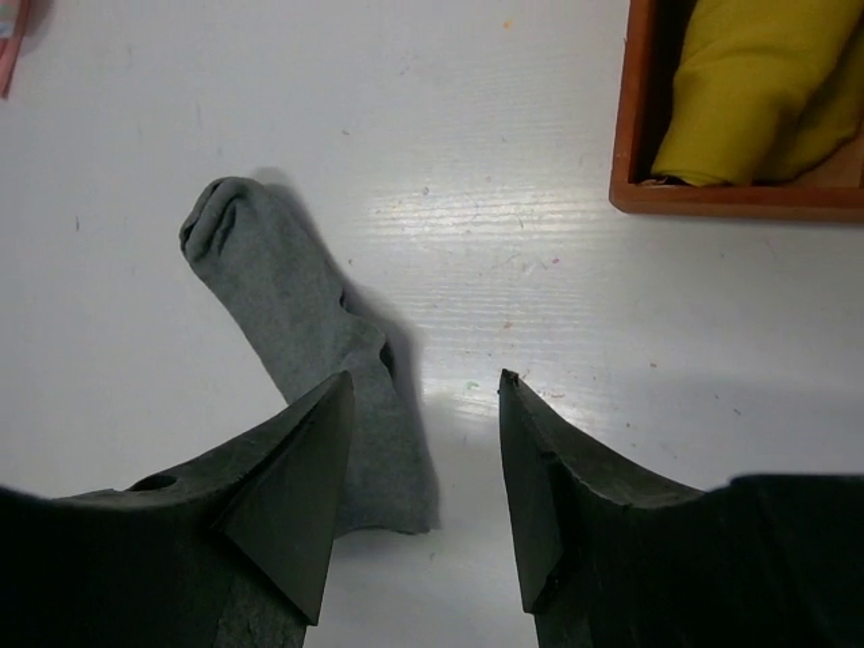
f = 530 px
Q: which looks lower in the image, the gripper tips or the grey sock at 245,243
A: The gripper tips are lower in the image.
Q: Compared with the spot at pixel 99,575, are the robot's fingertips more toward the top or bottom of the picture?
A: The robot's fingertips are closer to the top edge than the spot at pixel 99,575.
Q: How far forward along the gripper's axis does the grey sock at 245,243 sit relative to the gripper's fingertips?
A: 17.1 centimetres from the fingertips.
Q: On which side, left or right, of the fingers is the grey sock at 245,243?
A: Left, judging by the image.
